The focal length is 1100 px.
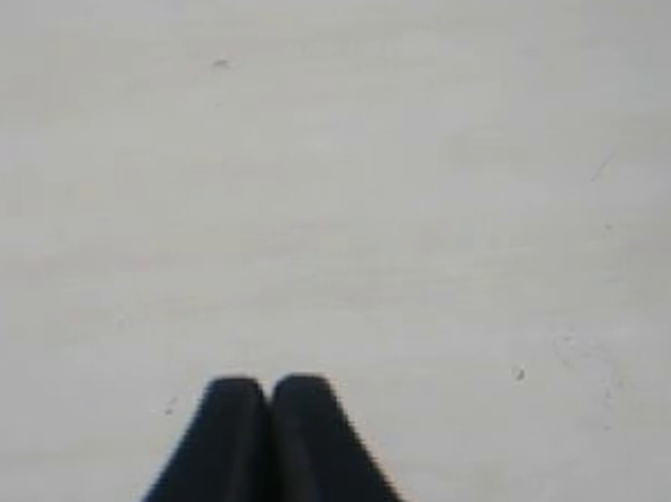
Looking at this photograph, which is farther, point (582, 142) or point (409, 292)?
point (582, 142)

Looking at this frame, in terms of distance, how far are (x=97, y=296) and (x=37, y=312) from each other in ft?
0.074

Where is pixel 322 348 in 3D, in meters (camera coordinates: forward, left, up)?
(0.379, 0.005, -0.033)

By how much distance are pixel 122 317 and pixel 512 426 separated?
141mm

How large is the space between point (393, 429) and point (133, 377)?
8.9 centimetres

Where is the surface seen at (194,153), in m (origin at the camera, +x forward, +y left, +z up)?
(0.475, 0.061, 0.042)

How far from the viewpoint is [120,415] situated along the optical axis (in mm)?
359

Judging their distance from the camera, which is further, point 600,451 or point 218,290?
point 218,290

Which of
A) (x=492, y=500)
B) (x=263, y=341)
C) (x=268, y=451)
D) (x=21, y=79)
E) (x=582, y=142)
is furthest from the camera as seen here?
(x=21, y=79)

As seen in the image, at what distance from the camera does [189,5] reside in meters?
0.582

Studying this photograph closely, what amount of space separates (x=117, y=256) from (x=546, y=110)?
200mm

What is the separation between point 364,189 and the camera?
0.449 meters

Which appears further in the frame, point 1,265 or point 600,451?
point 1,265

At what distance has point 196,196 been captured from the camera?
450 mm

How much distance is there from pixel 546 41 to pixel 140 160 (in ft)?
0.678

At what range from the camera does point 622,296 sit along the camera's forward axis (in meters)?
0.395

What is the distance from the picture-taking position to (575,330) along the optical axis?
38.3 centimetres

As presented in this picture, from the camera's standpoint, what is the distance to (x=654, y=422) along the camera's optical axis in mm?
352

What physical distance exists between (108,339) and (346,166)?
131mm

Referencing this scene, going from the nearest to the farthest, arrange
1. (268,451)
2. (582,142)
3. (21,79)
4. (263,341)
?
(268,451), (263,341), (582,142), (21,79)

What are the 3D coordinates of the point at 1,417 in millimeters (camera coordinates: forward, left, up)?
(359, 109, -54)

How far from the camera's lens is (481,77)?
51.3cm

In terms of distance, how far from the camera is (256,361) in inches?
14.78
